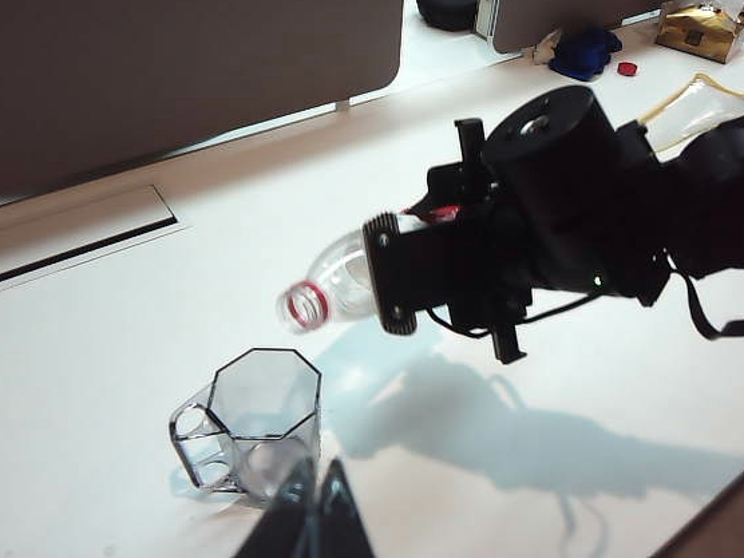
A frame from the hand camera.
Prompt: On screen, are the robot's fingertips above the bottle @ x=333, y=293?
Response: no

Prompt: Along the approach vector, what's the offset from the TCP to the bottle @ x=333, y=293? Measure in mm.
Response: 268

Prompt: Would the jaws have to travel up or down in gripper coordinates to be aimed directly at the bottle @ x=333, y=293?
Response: down

